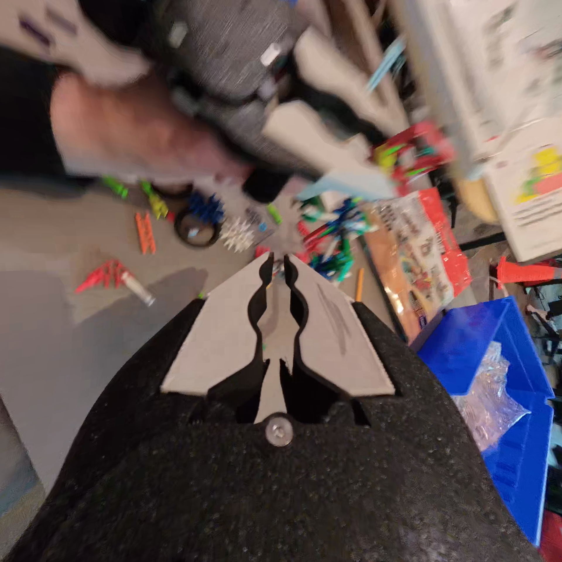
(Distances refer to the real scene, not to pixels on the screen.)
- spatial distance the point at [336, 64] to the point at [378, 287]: 31.6 centimetres
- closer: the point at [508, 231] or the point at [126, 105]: The point at [126, 105]
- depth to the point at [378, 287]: 39.4 centimetres
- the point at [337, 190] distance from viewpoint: 15.5 centimetres
